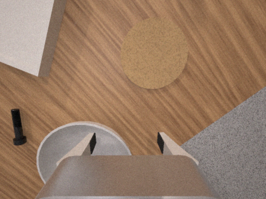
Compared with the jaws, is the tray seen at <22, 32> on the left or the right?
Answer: Left
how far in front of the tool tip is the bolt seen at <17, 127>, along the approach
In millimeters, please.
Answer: About 40 mm
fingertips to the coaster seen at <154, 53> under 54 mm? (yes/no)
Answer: No
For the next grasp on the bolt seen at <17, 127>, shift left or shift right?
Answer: Left
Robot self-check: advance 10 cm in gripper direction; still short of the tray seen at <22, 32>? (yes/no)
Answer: No
